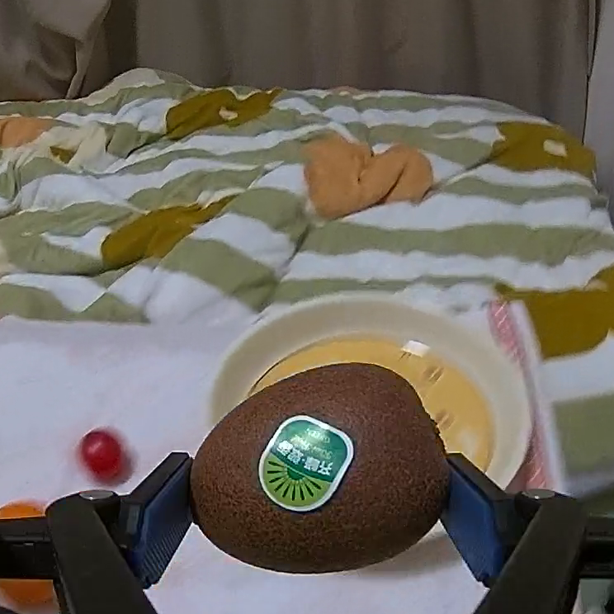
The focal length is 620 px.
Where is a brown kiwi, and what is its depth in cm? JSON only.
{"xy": [388, 498], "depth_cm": 11.8}
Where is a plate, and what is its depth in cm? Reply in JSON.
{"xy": [470, 386], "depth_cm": 40.8}
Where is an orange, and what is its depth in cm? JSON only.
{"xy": [21, 595], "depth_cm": 27.1}
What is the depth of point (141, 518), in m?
0.10
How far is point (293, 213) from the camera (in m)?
0.89
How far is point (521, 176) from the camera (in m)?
0.99
